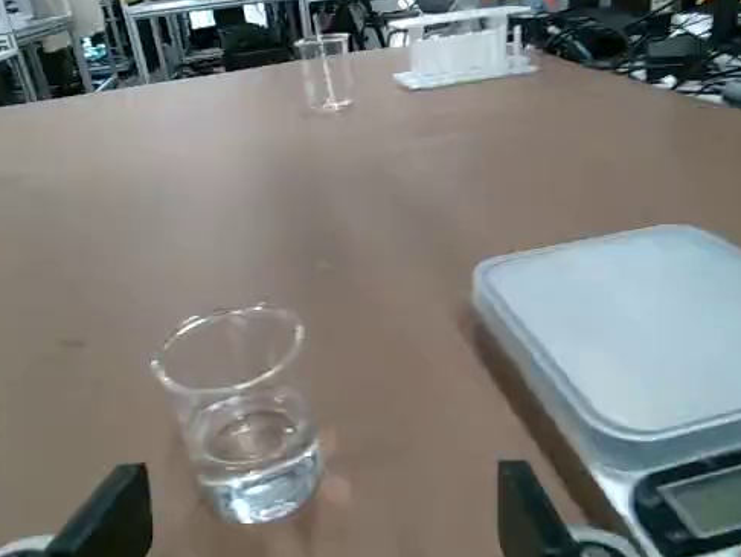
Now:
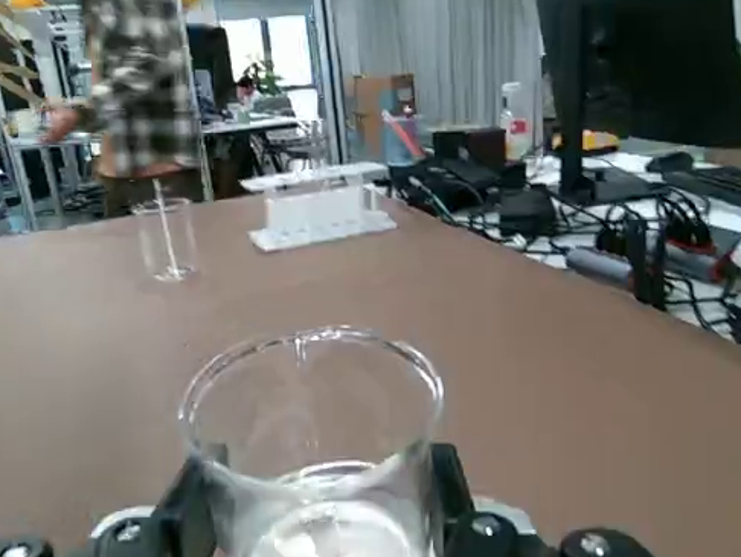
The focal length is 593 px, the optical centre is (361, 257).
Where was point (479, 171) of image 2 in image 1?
[623, 18]
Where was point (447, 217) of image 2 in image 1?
[589, 62]
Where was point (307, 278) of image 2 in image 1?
[459, 109]
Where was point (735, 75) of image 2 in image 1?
out of view
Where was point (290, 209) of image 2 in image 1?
[436, 50]
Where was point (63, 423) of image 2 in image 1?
[279, 199]
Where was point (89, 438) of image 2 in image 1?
[306, 208]
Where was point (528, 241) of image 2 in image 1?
[678, 82]
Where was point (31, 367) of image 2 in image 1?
[233, 166]
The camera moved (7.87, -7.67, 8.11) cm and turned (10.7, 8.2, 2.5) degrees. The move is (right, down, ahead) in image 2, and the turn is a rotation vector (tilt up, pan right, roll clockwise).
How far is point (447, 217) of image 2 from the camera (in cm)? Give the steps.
Match in image 1: (589, 62)
Lens distortion: small
With the camera's turn undone = (589, 62) rotated by (-10.7, -8.2, -2.5) degrees = (483, 177)
Disparity in y = 177 - 217 = -40 px
Pixels from centre = 177 - 257 = -80 px
Depth = (focal length * move down - pixels from centre * move ahead) / disparity = (593 * (-7.67) - (-80) * 8.11) / (-40) = (-4548.31 - (-648.8)) / (-40) = -3899.51 / (-40) = 97.5 cm
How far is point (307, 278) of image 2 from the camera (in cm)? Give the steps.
Match in image 1: (459, 109)
Lens distortion: small
With the camera's turn undone = (459, 109) rotated by (-10.7, -8.2, -2.5) degrees = (368, 222)
Disparity in x = 368 - 307 = 61 px
Pixels from centre = 368 - 361 = 7 px
Depth = (focal length * move right - pixels from centre * move ahead) / disparity = (593 * 7.87 - 7 * 8.11) / 61 = (4666.91 - 56.77) / 61 = 4610.14 / 61 = 75.6 cm
